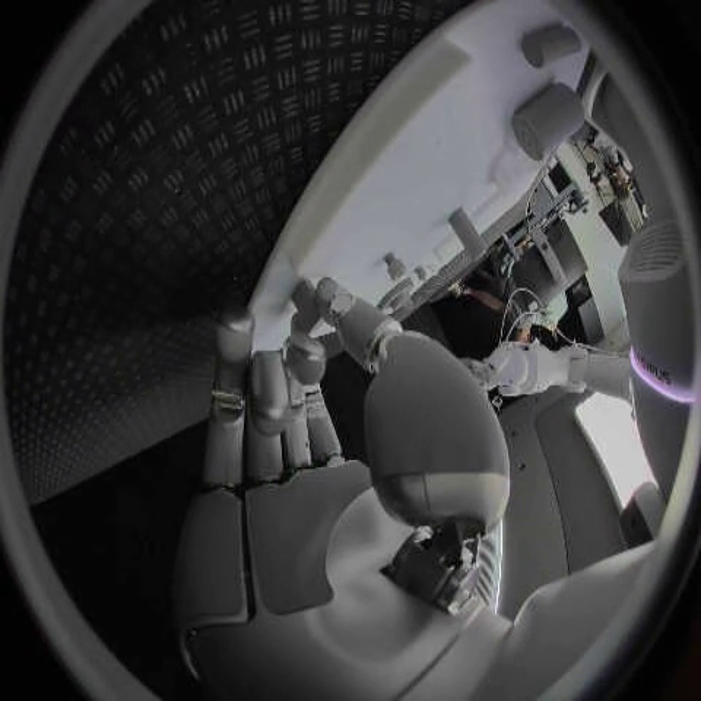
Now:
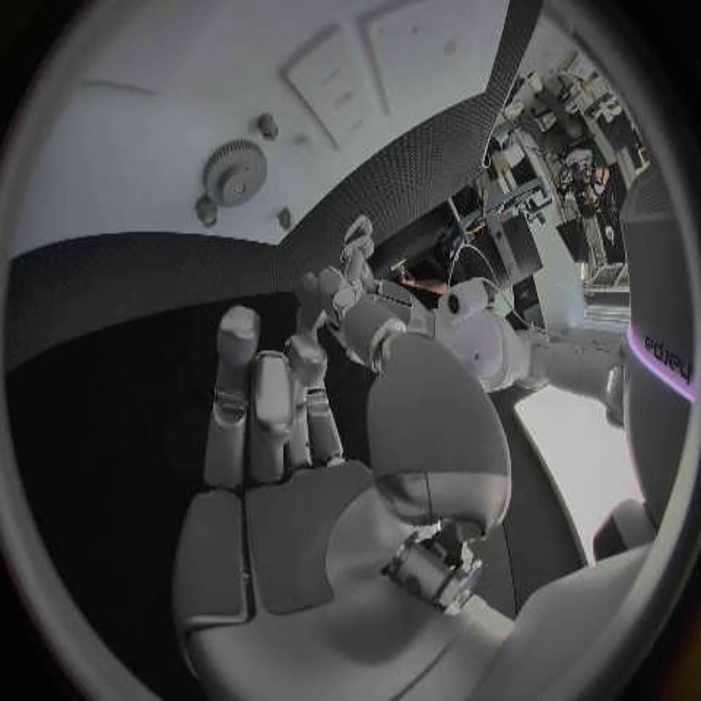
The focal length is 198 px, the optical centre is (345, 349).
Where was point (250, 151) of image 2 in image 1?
[409, 284]
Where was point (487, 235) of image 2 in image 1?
[533, 248]
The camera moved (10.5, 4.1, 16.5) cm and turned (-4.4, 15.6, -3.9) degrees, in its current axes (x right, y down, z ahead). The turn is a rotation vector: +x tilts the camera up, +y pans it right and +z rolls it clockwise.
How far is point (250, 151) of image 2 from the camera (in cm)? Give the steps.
Match in image 1: (409, 284)
Lens distortion: too large to triangulate
Depth by eye ≈ 12.5 cm
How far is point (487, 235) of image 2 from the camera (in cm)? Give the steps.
Match in image 1: (533, 248)
Lens distortion: too large to triangulate
Depth by eye ≈ 100.6 cm
